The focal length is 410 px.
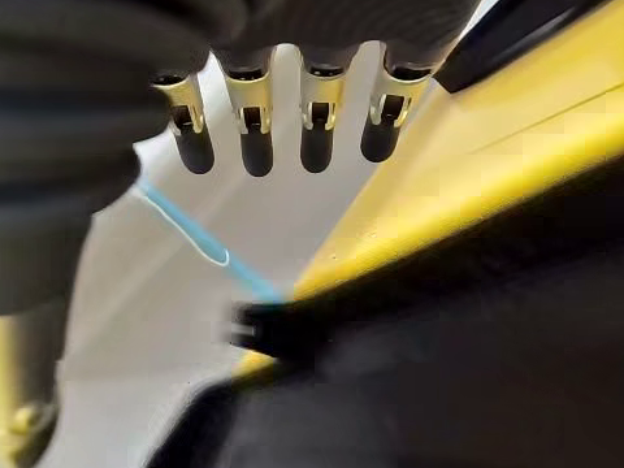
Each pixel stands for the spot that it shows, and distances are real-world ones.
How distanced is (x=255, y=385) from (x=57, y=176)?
0.16 m

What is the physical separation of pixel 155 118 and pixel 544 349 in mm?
135

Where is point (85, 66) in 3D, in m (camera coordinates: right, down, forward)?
(-0.042, -0.031, 0.075)

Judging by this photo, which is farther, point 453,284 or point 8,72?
point 453,284

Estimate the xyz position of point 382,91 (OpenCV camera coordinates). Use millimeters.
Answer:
(24, -48, 138)

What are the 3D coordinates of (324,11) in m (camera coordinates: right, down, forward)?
(0.002, -0.042, 0.079)

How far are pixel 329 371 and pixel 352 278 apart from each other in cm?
4.7

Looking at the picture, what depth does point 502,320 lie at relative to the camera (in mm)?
151

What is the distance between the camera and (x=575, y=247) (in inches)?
5.88

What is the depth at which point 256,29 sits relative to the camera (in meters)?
0.08

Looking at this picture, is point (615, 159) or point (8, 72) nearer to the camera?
point (8, 72)

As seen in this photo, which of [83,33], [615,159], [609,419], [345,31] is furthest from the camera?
[615,159]

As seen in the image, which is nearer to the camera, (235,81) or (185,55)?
(185,55)

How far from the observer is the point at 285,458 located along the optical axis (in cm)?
17.9

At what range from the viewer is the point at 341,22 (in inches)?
3.22

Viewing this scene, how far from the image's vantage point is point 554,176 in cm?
17.0

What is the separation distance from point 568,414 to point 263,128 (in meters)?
0.14

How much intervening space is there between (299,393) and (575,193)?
0.474 feet

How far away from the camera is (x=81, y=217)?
112mm

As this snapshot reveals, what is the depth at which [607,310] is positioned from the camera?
131 millimetres

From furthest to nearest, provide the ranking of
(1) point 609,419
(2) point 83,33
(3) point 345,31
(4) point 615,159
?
(4) point 615,159
(1) point 609,419
(3) point 345,31
(2) point 83,33

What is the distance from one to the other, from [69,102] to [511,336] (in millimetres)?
148

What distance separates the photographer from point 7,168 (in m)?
0.09
